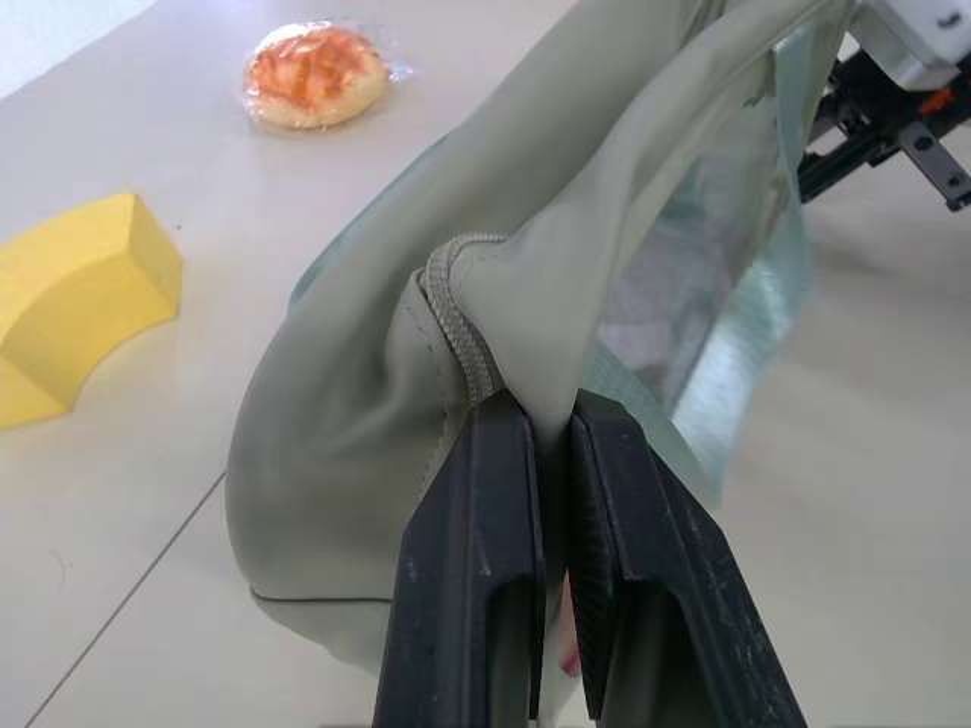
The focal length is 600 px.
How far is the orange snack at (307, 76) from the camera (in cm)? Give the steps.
Actual size ≈ 9.3 cm
Edge pixels: (248, 76), (387, 76)
Apparent size = 387 - 248 = 139 px
Depth = focal length × actual size / apparent size = 600 × 9.3 / 139 = 40.1 cm
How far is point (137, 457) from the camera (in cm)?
26.4
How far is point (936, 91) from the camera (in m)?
0.217
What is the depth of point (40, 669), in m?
0.213
